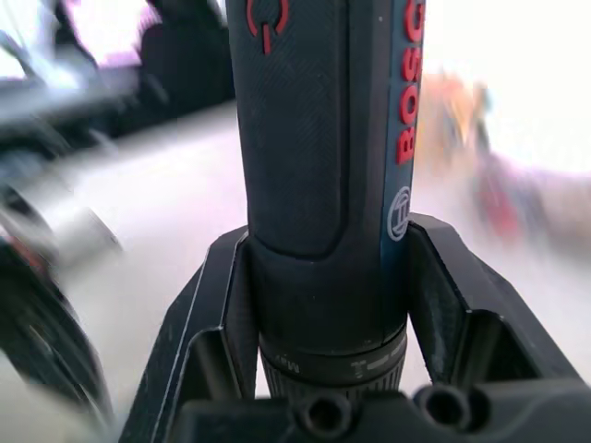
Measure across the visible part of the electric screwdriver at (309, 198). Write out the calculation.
Physical span ≈ 3.2 cm
Endpoints: (247, 198), (409, 198)
Span in pixels = 409 - 247 = 162 px
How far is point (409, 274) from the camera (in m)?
0.079
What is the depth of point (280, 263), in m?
0.072
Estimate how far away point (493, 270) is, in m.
0.064
